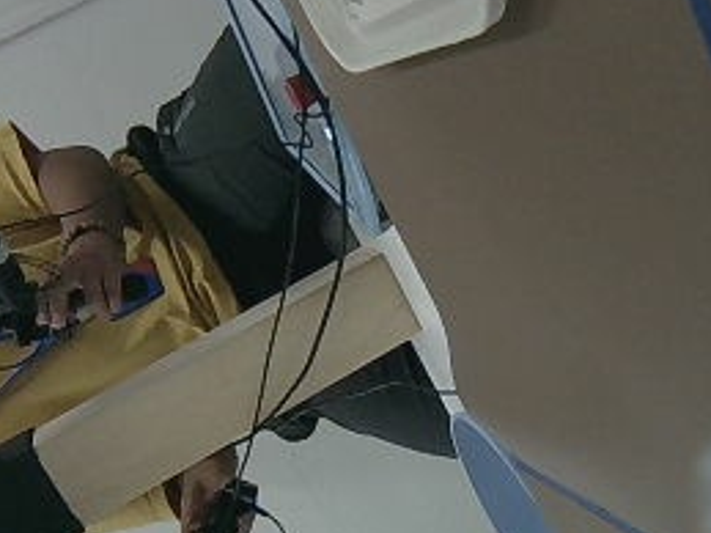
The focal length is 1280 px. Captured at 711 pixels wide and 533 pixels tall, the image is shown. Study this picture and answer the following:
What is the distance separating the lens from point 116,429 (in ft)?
4.176

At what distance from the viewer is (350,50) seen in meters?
0.550

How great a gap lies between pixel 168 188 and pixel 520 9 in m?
1.343

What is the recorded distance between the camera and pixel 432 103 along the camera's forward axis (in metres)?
0.517

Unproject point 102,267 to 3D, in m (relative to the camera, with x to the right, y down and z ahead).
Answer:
(-0.286, 0.003, 1.491)

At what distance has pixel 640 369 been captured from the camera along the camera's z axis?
448mm

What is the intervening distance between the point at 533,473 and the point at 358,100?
227 millimetres

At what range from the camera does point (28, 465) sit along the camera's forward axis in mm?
1253

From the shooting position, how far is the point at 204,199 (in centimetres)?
164.7

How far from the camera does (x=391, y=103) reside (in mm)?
573

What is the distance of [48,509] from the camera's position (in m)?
1.258

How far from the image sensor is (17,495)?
125.0cm

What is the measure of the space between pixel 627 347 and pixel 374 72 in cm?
19.3

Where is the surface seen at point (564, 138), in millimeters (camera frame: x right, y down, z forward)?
(67, -41, 410)

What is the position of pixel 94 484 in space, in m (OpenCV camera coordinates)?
(-0.257, 0.216, 1.270)

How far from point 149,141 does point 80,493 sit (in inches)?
23.81
